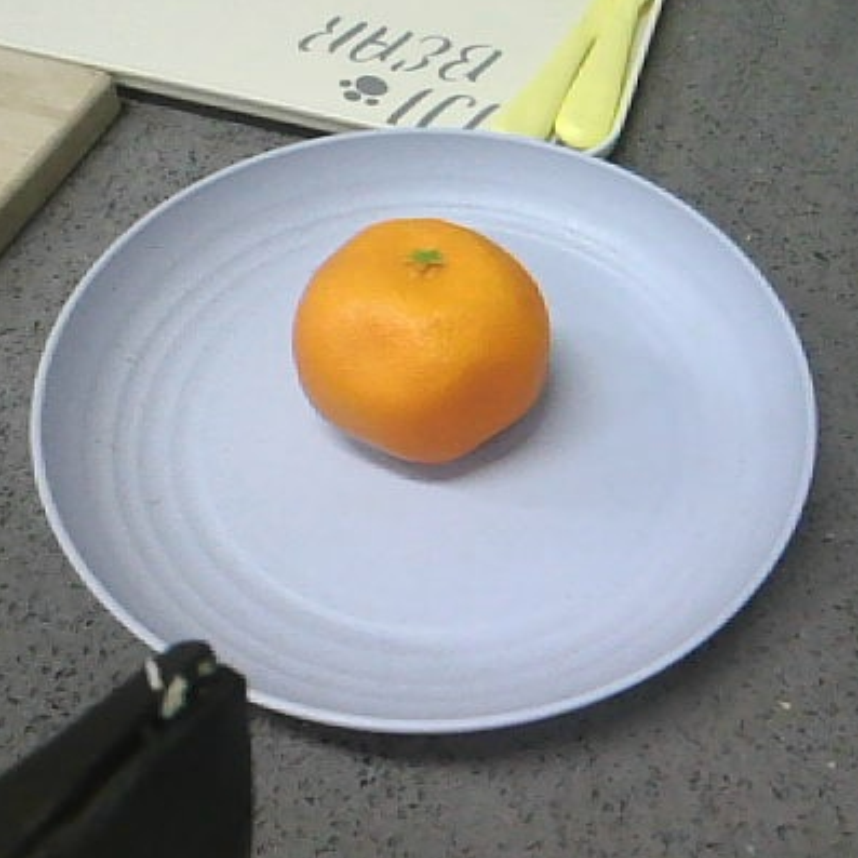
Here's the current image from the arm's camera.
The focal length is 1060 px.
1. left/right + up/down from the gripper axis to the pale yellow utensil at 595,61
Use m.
Move 0.019 meters right and 0.054 meters up.
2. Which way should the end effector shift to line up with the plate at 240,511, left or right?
Left for the plate at 240,511.
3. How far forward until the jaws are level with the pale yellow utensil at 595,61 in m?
0.382 meters in the pointing direction.
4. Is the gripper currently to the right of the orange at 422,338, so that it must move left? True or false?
true
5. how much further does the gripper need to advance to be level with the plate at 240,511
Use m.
I'd say 0.185 meters.
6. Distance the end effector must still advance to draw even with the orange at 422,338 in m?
About 0.180 meters along the axis.
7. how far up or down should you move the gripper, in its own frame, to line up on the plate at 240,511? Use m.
You'd move 0.065 meters down.
